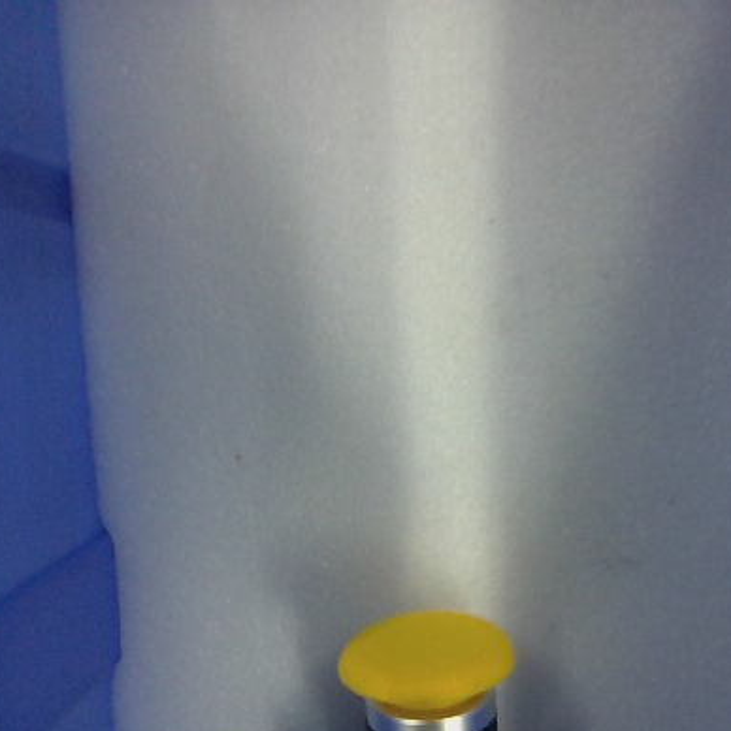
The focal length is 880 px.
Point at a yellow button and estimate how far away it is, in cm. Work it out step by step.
Location: (422, 664)
Opposite edges: (340, 664), (513, 664)
Apparent span = 513 − 340 = 173 px
Actual span ≈ 4.0 cm
Distance from the camera = focal length × actual span ÷ apparent span = 880 × 4.0 ÷ 173 = 20.3 cm
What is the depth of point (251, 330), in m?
0.21
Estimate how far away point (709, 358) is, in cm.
20.8
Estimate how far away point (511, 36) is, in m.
0.20
